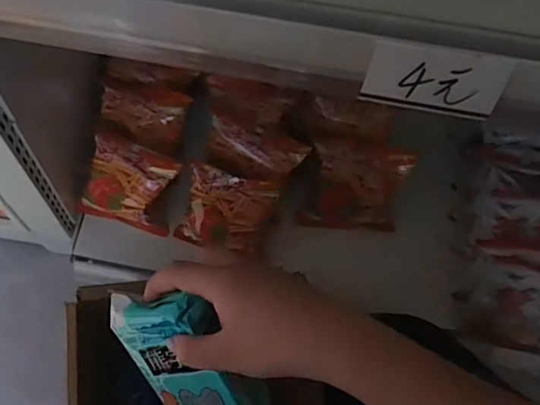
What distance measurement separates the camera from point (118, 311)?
42.8 cm

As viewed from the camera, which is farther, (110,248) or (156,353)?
(110,248)

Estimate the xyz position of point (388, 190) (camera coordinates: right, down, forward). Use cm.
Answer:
(15.5, -1.5, 75.8)

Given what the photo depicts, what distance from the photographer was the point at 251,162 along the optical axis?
73.8 centimetres

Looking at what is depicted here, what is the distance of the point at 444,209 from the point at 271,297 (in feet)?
1.797

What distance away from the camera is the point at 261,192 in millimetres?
713

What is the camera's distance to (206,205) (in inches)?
28.59

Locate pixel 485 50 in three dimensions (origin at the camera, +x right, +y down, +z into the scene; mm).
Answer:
(114, -82, 316)

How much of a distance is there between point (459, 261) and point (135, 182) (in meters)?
0.476

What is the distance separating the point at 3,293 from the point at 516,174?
0.797 m

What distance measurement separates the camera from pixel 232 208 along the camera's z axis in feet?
2.360

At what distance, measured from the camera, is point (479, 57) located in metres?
0.319

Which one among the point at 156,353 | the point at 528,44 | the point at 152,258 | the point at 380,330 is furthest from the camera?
the point at 152,258

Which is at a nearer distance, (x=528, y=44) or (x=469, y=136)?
(x=528, y=44)

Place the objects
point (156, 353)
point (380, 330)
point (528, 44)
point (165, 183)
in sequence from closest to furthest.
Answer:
point (528, 44) < point (380, 330) < point (156, 353) < point (165, 183)

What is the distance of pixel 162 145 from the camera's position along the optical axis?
76.8 centimetres

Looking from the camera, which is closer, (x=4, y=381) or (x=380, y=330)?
(x=380, y=330)

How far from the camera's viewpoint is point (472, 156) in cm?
83.9

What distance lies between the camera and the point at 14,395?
78.4cm

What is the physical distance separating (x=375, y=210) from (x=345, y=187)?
0.052 m

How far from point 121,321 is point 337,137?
17.69 inches

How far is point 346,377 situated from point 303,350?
0.032 m

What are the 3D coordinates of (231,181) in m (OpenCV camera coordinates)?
(-0.054, -0.026, 0.705)
